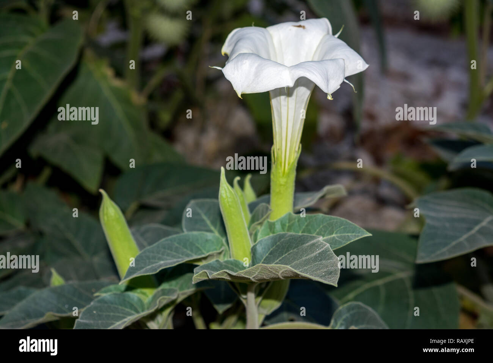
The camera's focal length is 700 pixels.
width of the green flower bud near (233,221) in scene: 1.6 centimetres
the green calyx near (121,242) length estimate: 9.6 centimetres
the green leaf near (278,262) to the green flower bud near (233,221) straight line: 5.3 centimetres
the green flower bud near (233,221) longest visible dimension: 7.9 centimetres
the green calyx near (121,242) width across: 2.1 centimetres
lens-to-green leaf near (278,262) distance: 53.5 centimetres
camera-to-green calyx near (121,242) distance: 59.9 centimetres
